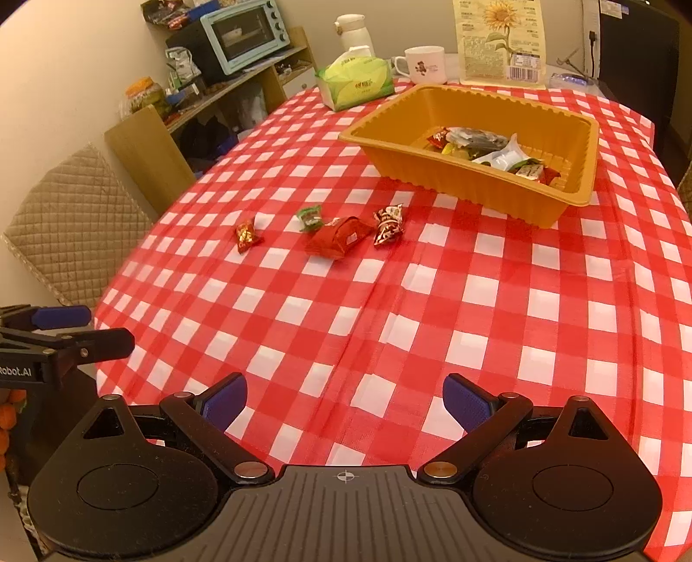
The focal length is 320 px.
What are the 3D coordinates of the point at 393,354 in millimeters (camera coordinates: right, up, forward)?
(36, -41, 240)

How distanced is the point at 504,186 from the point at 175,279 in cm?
38.9

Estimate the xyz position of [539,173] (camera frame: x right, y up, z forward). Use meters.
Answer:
(0.203, 0.132, 0.276)

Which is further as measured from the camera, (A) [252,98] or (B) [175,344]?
(A) [252,98]

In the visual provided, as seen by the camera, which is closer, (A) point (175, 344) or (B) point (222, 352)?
(B) point (222, 352)

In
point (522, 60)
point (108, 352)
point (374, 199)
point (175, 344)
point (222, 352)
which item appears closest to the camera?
point (108, 352)

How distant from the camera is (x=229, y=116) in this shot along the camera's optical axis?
128.1cm

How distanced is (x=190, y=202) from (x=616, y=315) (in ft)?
1.974

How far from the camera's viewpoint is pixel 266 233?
374mm

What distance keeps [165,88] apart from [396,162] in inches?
50.50

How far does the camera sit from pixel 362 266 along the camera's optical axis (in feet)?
0.987

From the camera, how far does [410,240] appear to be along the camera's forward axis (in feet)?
0.994

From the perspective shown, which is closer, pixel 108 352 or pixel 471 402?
pixel 471 402

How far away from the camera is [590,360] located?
19.1 cm

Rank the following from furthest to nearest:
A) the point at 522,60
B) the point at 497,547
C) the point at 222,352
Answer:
1. the point at 522,60
2. the point at 222,352
3. the point at 497,547

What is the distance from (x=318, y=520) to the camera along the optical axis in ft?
0.146

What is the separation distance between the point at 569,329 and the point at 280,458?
243 mm

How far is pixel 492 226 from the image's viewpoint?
0.954 feet

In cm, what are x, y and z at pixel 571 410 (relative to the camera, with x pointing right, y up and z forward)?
(6.4, -3.1, 7.1)

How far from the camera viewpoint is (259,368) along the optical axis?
265 mm

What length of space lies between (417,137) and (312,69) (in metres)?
1.244

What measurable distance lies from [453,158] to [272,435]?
281 millimetres

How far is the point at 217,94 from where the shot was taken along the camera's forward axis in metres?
0.882
